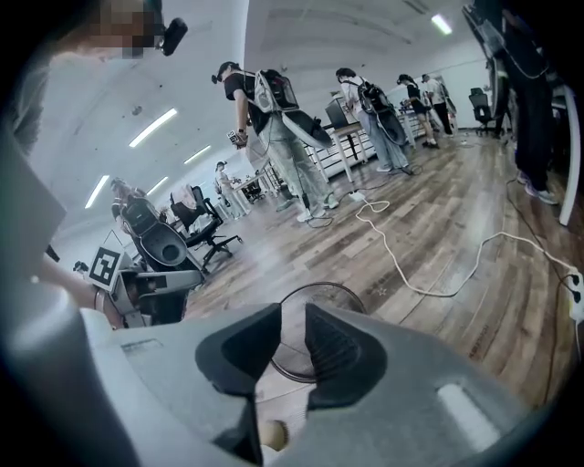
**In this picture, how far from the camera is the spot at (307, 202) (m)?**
about 1.29 meters

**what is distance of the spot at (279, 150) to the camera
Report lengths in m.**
about 1.07 meters

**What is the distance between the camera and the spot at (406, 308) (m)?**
about 0.38 meters

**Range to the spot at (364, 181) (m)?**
about 1.67 meters

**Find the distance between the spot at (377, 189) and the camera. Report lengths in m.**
about 1.28 meters

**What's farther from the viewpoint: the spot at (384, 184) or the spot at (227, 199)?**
the spot at (227, 199)

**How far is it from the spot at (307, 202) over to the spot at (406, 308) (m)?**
about 1.12 meters

